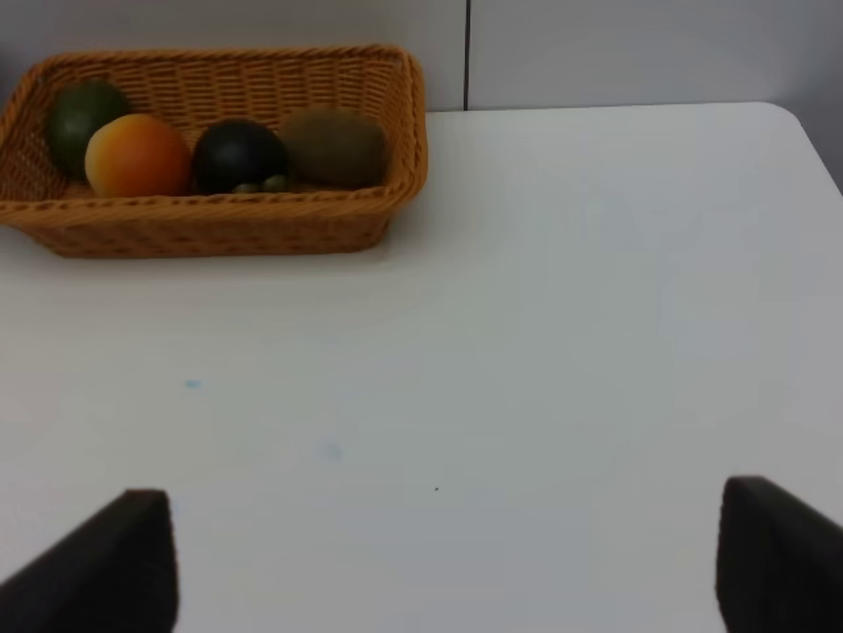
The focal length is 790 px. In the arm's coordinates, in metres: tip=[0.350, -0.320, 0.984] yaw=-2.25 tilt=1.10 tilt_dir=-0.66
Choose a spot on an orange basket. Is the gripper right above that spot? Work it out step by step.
Orange basket: pixel (211, 218)
Where the gripper would land: below the image
Error right in the image ≈ -0.140 m
Error up in the image ≈ 0.311 m
Image right, in the arm's axes = (cos(yaw), sin(yaw)) = (cos(-2.25), sin(-2.25)) = (-0.628, -0.778)
Image up, in the arm's axes = (-sin(yaw), cos(yaw)) = (0.778, -0.628)
Move = error right × image right + error up × image up = -0.140 × (-0.628, -0.778) + 0.311 × (0.778, -0.628) = (0.330, -0.086) m
Target = tip + move = (0.350, -0.320) + (0.330, -0.086) = (0.680, -0.406) m
Distance to move = √(0.330² + (-0.086)²) = 0.341 m
Lined up (within 0.02 m)? 0.341 ≥ 0.02, so no
